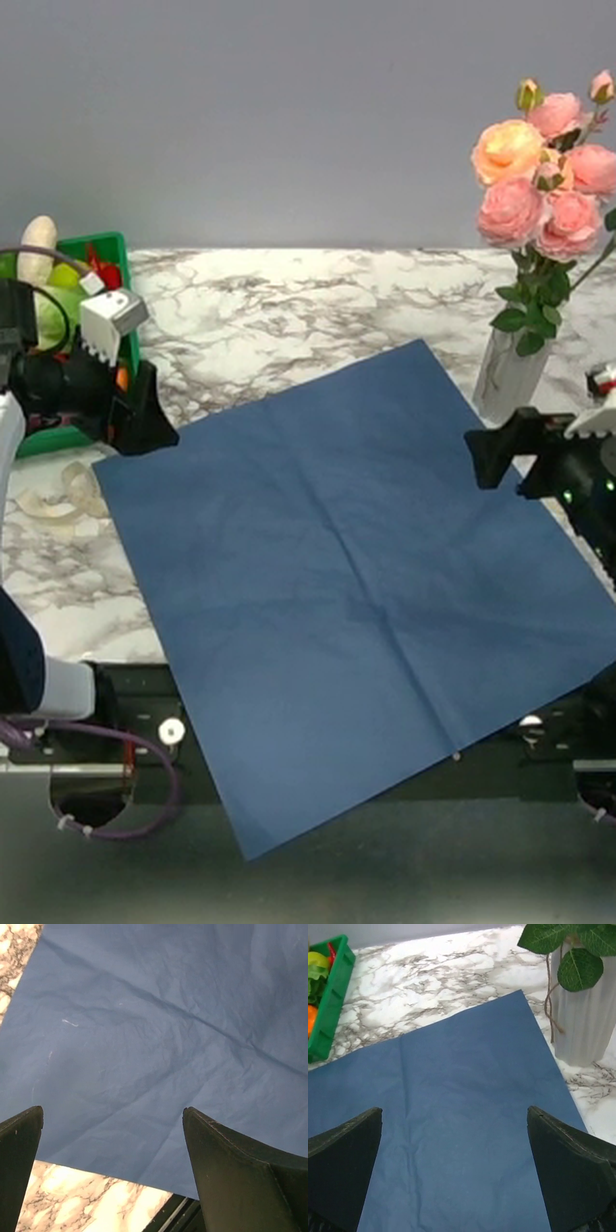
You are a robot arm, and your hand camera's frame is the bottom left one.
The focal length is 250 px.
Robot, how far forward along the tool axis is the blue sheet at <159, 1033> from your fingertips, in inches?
Approximately 8.4 inches.
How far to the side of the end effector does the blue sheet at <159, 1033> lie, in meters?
Close to 0.062 meters to the right.
